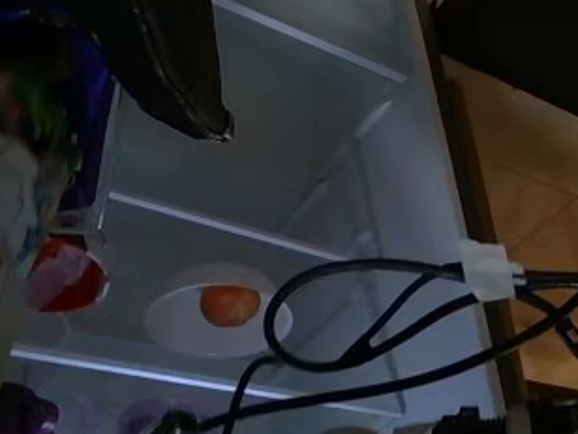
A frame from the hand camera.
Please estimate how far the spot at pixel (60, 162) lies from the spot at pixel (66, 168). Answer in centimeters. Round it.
1cm.
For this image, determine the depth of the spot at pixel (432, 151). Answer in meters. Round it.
0.82m.
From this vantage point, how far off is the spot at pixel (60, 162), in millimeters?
388mm.
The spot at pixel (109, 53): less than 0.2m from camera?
Yes.
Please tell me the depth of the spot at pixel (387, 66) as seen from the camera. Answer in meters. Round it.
0.86m.
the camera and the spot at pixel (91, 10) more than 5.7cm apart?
Yes.
